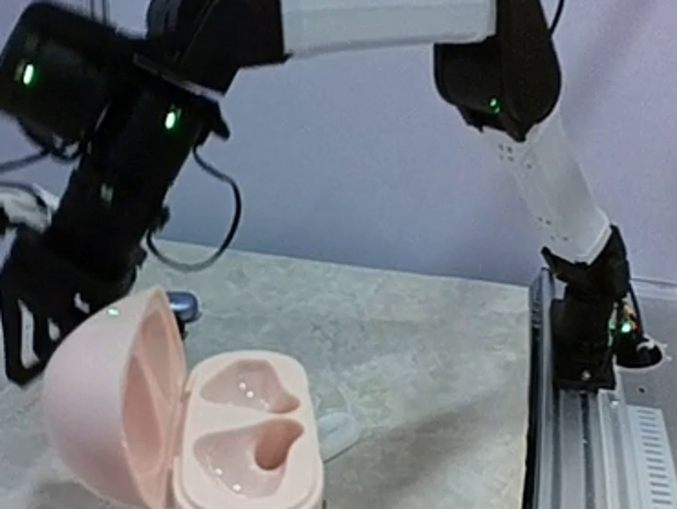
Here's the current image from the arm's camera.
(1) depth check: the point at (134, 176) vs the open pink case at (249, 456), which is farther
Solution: It would be the point at (134, 176).
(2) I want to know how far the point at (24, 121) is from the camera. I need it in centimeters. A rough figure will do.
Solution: I'd estimate 29 cm.
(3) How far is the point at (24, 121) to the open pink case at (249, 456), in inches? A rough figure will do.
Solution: Looks like 11 in.
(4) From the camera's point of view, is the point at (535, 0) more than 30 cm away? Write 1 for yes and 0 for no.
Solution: 1
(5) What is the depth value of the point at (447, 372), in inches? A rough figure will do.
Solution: 26 in or so.
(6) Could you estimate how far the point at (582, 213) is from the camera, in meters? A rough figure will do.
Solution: 0.56 m from the camera.
